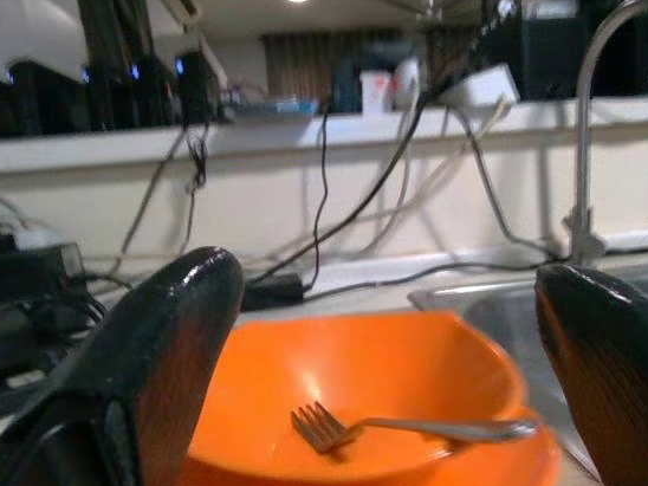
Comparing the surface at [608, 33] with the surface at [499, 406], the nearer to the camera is the surface at [499, 406].
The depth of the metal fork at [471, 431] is 8.1 in.
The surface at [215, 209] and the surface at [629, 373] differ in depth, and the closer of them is the surface at [629, 373].
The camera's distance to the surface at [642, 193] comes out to 28.6 in.
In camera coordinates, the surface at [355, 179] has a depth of 26.9 in.
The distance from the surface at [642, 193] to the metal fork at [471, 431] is 27.4 in.
